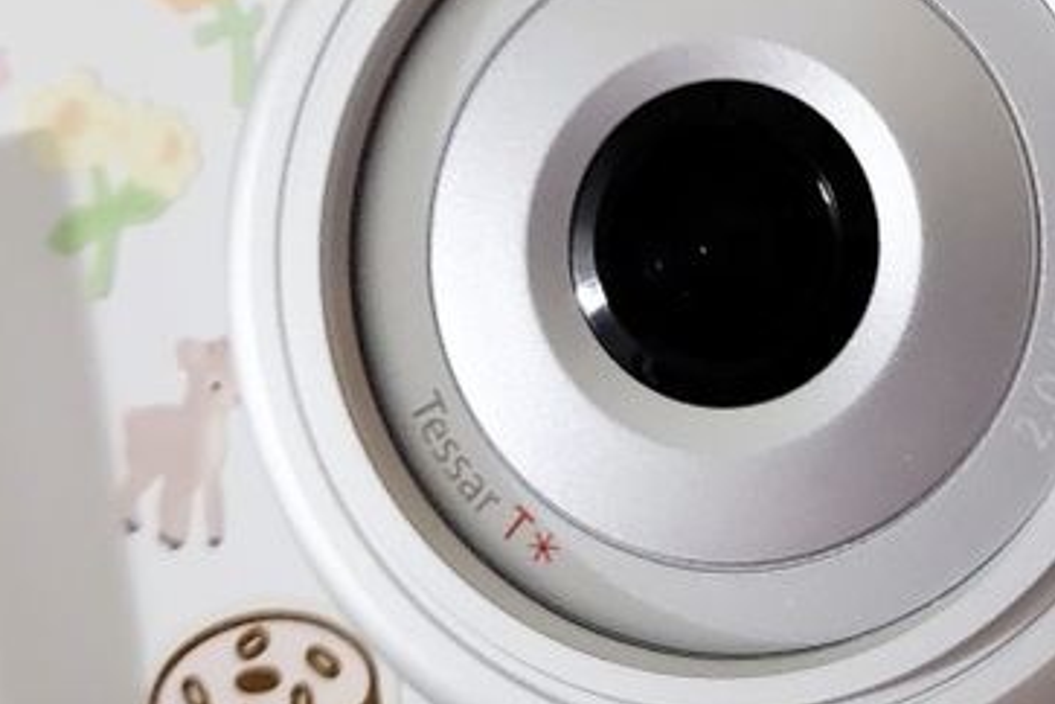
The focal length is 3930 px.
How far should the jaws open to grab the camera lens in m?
0.018 m
